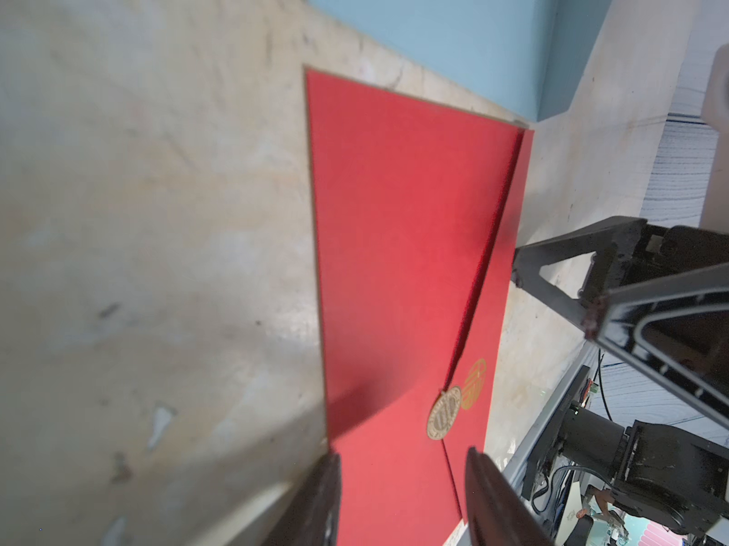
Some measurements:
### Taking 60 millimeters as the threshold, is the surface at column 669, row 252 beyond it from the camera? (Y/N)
Y

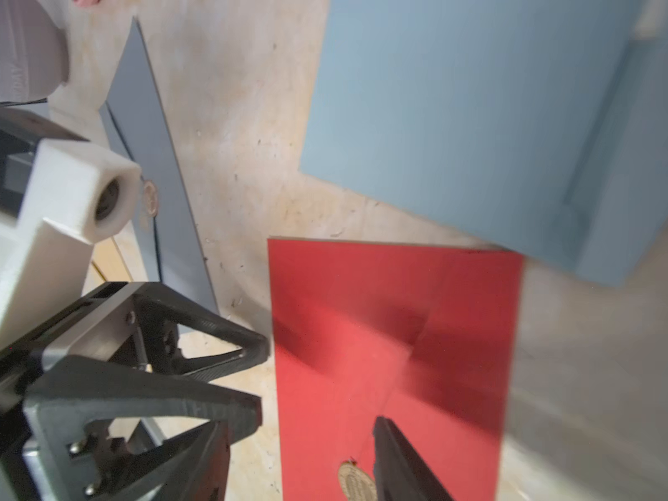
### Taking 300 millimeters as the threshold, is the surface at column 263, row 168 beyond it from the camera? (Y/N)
N

